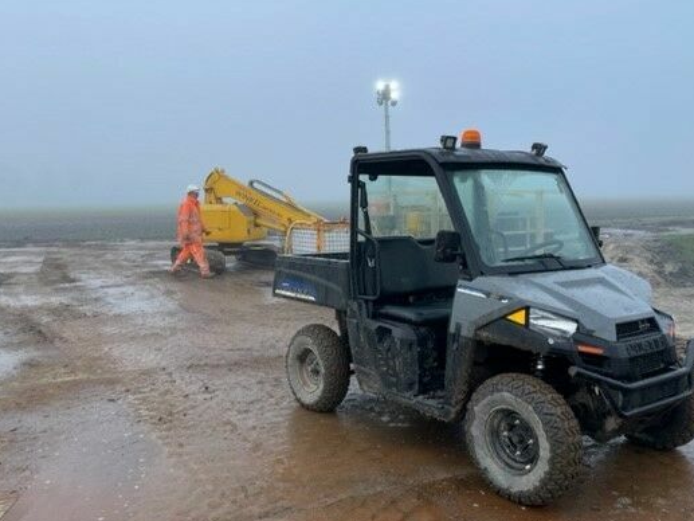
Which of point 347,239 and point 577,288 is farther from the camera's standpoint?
point 347,239

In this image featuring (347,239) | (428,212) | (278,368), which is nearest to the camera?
(428,212)

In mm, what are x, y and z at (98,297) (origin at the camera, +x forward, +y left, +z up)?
(12258, 4552, -678)

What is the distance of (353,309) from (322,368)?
661mm

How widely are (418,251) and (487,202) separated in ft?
3.36

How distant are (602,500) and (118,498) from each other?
119 inches

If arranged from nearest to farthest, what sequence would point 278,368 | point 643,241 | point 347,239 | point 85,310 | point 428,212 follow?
point 428,212
point 278,368
point 85,310
point 347,239
point 643,241

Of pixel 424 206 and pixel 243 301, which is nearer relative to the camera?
pixel 424 206

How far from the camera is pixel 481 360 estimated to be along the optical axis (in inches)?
179

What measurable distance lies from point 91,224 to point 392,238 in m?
50.9

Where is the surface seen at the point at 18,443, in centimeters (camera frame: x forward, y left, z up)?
(519, 256, -143)

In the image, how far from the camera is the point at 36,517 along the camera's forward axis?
13.2 ft

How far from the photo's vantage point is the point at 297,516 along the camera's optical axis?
405cm

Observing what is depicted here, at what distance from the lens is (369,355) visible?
5.32 meters

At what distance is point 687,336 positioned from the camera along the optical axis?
9349 mm

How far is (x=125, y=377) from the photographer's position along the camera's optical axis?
23.0 ft

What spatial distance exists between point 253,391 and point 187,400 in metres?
0.65

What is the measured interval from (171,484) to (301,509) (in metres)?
0.95

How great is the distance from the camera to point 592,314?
4064mm

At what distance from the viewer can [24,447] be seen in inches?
201

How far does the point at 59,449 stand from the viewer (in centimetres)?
508

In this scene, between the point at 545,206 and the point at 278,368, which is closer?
the point at 545,206

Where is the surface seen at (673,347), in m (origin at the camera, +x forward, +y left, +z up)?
(4.43, -2.07, -0.55)
